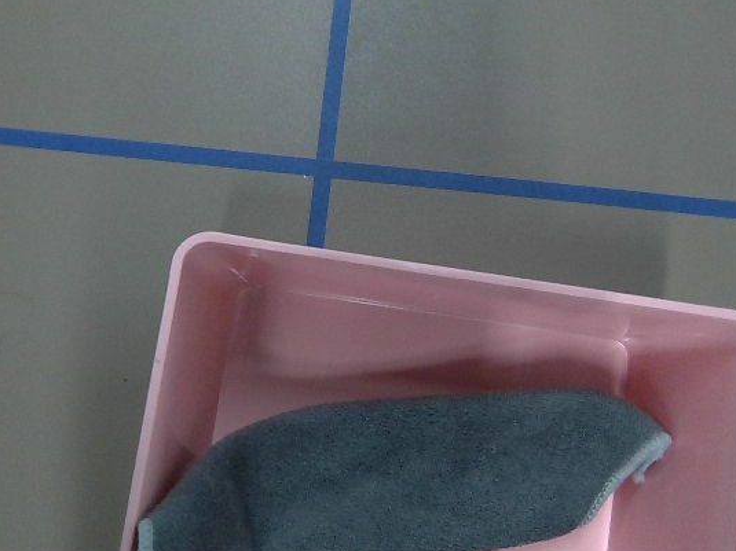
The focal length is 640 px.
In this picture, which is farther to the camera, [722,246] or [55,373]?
[722,246]

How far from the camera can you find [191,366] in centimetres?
29.3

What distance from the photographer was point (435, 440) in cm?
33.6

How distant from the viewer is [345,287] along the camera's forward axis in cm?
33.1

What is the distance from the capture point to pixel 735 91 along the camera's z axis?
1.263ft

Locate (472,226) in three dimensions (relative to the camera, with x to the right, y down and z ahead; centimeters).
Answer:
(6.0, -2.9, 37.0)

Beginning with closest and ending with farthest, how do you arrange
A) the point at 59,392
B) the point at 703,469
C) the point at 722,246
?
the point at 703,469
the point at 59,392
the point at 722,246

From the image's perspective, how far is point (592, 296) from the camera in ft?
0.872

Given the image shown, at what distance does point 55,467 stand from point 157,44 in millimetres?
249

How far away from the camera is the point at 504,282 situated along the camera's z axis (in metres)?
0.265

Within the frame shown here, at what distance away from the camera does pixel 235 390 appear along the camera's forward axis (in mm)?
354

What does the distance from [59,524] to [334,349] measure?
179 millimetres

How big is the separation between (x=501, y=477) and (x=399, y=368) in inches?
3.12

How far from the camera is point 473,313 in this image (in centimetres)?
34.6

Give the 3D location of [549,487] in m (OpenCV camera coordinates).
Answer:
(0.096, 0.112, 0.337)

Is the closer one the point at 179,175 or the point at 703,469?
the point at 703,469

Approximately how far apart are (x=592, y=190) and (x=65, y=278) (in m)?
0.307

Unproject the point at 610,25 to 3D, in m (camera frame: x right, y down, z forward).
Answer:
(0.144, -0.149, 0.387)

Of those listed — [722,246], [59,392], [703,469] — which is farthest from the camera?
[722,246]

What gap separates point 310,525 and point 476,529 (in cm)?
8.8

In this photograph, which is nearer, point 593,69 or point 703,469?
point 703,469

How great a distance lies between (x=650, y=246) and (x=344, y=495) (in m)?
0.224

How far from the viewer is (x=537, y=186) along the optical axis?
14.72 inches
